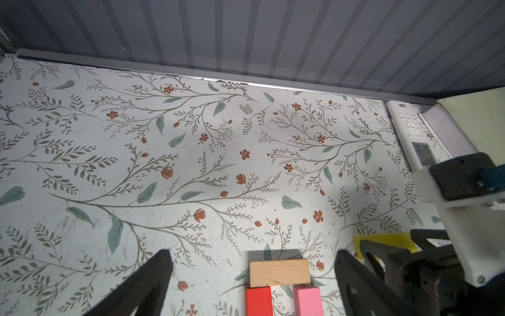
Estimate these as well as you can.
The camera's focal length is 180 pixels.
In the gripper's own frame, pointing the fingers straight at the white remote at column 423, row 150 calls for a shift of 12.8 inches to the right and 2.1 inches down.
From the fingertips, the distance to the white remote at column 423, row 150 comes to 16.1 inches.
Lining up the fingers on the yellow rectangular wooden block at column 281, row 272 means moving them 1.4 inches to the right and 4.9 inches down.
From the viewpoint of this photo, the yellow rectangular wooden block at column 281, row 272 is 8.4 inches away.
